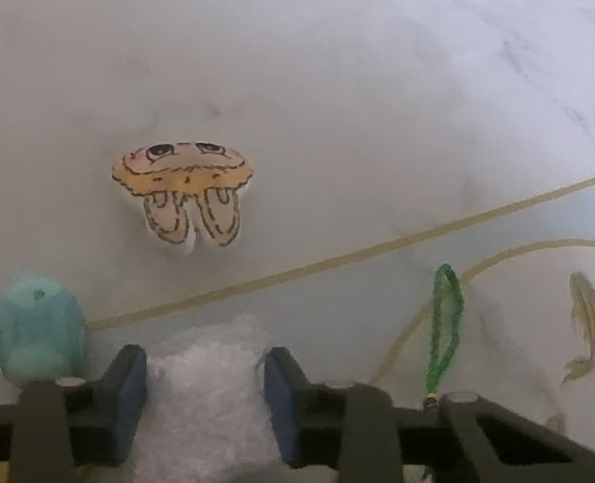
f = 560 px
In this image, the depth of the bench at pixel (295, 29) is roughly 28.1 cm.
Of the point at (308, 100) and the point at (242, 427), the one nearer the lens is the point at (242, 427).
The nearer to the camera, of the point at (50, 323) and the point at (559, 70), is the point at (50, 323).
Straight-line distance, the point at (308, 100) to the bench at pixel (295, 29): 5.3 cm.
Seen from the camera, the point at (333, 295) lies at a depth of 19.9 cm.
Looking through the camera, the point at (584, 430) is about 17.7 cm away.
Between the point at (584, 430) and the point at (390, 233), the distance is 10.4 cm.
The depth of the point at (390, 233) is 21.7 cm.
